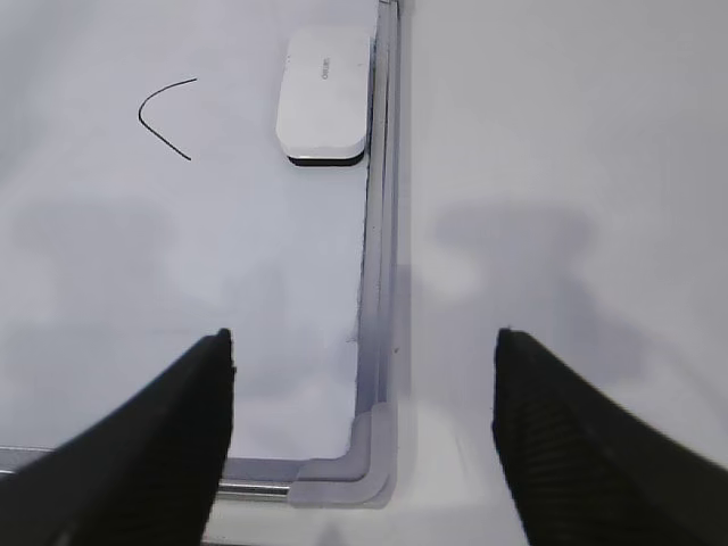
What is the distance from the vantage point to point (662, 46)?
467 millimetres

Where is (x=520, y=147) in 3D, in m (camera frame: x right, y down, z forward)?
(0.113, -0.077, 0.410)

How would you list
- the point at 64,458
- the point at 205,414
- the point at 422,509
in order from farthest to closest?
the point at 422,509 > the point at 205,414 > the point at 64,458

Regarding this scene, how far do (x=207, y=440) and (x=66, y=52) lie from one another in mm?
490

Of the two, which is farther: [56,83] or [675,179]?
[56,83]

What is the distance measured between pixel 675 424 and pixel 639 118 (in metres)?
0.23

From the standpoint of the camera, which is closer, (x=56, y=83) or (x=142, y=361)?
(x=142, y=361)

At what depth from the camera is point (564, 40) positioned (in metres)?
0.48

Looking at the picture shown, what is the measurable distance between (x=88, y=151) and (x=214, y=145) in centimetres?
9.4

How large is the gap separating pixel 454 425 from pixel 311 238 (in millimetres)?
146

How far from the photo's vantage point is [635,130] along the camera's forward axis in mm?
415

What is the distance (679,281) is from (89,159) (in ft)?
1.34

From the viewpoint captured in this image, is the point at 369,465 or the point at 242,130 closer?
the point at 369,465

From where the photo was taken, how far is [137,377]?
31.5 cm

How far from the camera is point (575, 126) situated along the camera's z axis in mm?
420

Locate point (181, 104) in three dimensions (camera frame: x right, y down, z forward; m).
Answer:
(-0.145, -0.117, 0.441)

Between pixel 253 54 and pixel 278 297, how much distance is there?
0.24m

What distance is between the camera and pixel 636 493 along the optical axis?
6.8 cm

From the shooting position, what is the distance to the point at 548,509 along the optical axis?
0.09 m

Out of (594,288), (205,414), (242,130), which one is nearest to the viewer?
(205,414)

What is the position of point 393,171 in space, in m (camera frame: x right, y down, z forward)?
(0.019, -0.058, 0.396)

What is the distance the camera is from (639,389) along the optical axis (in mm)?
307

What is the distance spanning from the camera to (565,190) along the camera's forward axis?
38.6 centimetres
